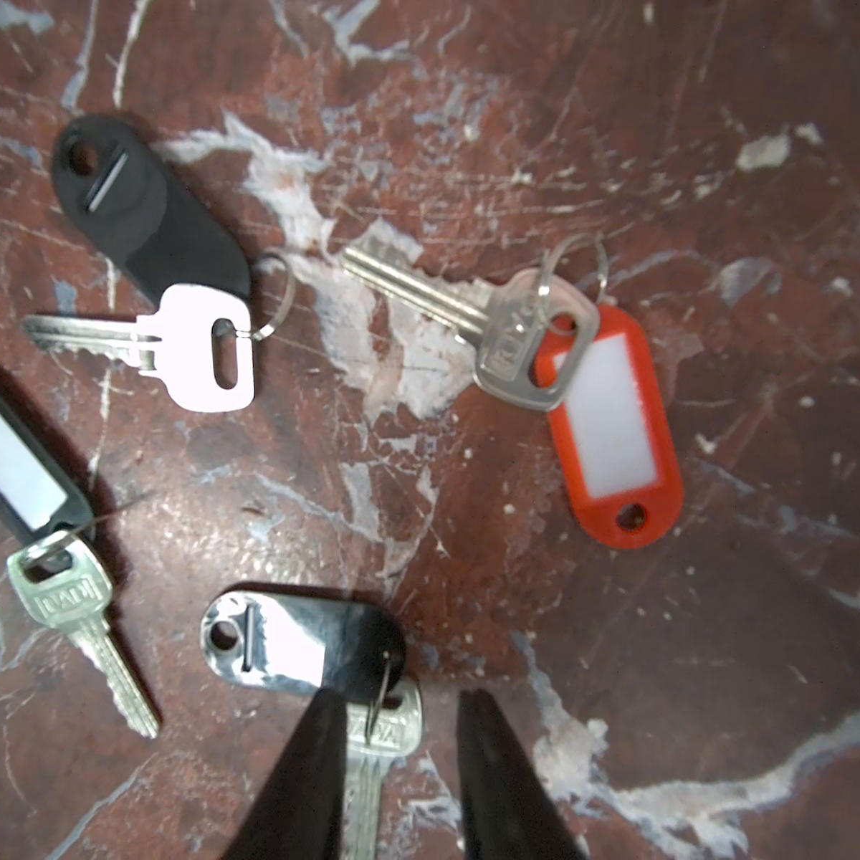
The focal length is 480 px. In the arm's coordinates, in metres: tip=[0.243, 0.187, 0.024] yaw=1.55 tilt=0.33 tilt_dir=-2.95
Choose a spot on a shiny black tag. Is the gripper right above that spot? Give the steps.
Shiny black tag: pixel (300, 648)
Going straight down, the gripper lands at: (409, 655)
Gap right in the picture: about -0.025 m
Gap up in the picture: about 0.000 m
Picture right, in the arm's axes = (cos(yaw), sin(yaw)) = (cos(1.55), sin(1.55)) = (0.021, 1.000)
Picture up, in the arm's axes = (-sin(yaw), cos(yaw)) = (-1.000, 0.021)
Move = gap right * picture right + gap up * picture up = -0.025 * (0.021, 1.000) + 0.000 * (-1.000, 0.021) = (-0.001, -0.025) m
Target = tip + move = (0.243, 0.187) + (-0.001, -0.025) = (0.242, 0.162) m
Length of the move = sqrt((-0.001)^2 + (-0.025)^2) = 0.025 m
Lined up (within 0.02 m)? 0.025 >= 0.02, so no
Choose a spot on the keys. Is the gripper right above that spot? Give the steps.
Keys: pixel (204, 350)
Going straight down, the gripper lands at: (409, 655)
Gap right in the picture: about -0.044 m
Gap up in the picture: about 0.065 m
Picture right, in the arm's axes = (cos(yaw), sin(yaw)) = (cos(1.55), sin(1.55)) = (0.021, 1.000)
Picture up, in the arm's axes = (-sin(yaw), cos(yaw)) = (-1.000, 0.021)
Move = gap right * picture right + gap up * picture up = -0.044 * (0.021, 1.000) + 0.065 * (-1.000, 0.021) = (-0.066, -0.043) m
Target = tip + move = (0.243, 0.187) + (-0.066, -0.043) = (0.177, 0.144) m
Length of the move = sqrt((-0.066)^2 + (-0.043)^2) = 0.079 m
Lined up (within 0.02 m)? 0.079 >= 0.02, so no
